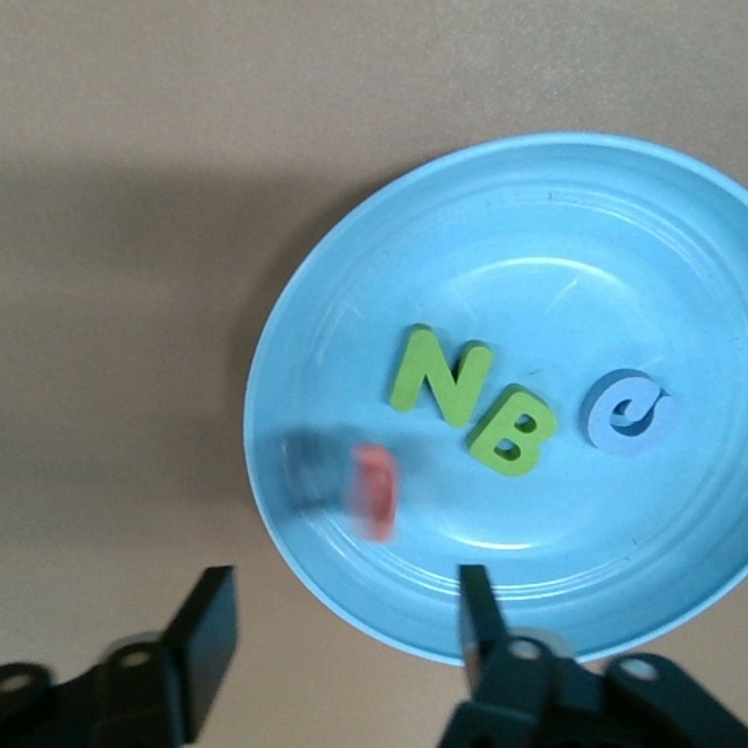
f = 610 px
The blue plate located at (x=696, y=226): lateral and vertical shift needed to align the TCP? Roughly is fine. Say it as you would aloud. Eleven centimetres right, ten centimetres up.
how far in front of the tool tip is the blue plate located at (x=696, y=226), along the approach
Roughly is fine. Say it as you would aloud. Four centimetres.
